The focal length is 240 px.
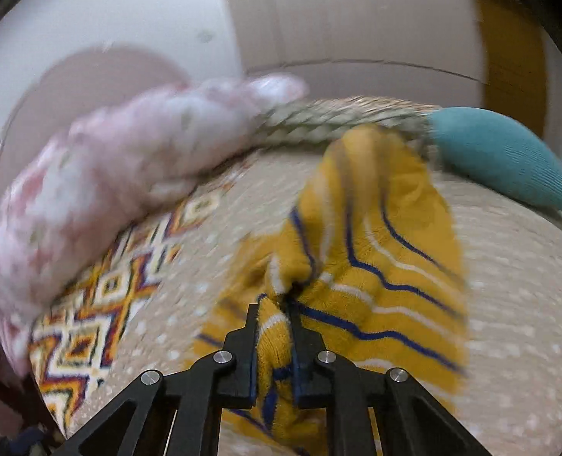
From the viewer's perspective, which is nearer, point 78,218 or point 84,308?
point 84,308

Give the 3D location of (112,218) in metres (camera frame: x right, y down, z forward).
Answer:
(-0.329, -0.026, 0.379)

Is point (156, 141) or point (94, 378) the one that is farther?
point (156, 141)

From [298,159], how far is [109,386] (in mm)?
538

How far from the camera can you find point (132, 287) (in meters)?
0.29

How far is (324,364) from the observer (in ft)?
0.22

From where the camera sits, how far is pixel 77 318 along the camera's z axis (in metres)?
0.25

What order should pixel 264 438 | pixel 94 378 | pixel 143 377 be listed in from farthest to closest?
pixel 94 378 → pixel 264 438 → pixel 143 377

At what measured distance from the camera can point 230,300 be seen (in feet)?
0.71

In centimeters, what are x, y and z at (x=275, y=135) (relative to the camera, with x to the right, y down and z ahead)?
(-1.2, -22.1, 53.4)

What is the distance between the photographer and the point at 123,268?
324 mm

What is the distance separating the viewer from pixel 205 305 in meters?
0.25

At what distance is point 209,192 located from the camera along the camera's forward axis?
19.12 inches

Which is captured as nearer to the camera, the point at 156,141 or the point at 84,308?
the point at 84,308

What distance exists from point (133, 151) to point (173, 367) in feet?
1.19

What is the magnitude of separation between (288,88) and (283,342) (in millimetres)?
1052

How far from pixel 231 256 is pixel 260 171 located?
258mm

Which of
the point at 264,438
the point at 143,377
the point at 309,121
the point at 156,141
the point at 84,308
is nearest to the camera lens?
the point at 143,377

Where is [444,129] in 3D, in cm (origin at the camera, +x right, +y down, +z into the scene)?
(30.1, -18.7, 33.0)

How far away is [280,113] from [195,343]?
516 mm

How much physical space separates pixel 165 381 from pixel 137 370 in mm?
200

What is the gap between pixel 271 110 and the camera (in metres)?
0.53

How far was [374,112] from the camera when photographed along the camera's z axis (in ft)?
1.45
